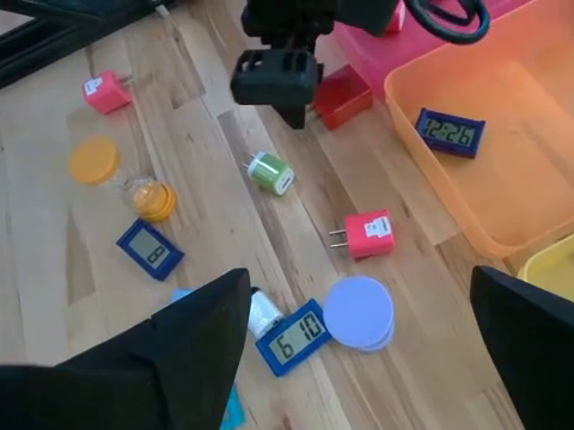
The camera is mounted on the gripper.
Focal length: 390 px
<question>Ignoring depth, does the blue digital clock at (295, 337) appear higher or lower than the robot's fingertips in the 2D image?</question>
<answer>lower</answer>
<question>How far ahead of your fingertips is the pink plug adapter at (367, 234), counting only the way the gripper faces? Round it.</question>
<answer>about 20 centimeters</answer>
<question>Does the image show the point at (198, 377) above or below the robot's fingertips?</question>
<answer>below</answer>
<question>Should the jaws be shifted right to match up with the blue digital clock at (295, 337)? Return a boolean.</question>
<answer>false</answer>
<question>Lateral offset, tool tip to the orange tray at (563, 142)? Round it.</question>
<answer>right 21 centimeters</answer>
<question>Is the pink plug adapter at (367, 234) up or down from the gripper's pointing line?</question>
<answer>down</answer>
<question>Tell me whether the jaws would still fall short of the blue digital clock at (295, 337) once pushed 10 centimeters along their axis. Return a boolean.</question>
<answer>true</answer>
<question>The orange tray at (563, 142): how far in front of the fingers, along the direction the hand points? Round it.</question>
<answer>about 26 centimeters</answer>
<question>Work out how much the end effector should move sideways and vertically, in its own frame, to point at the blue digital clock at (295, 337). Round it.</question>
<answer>left 4 centimeters; down 16 centimeters</answer>
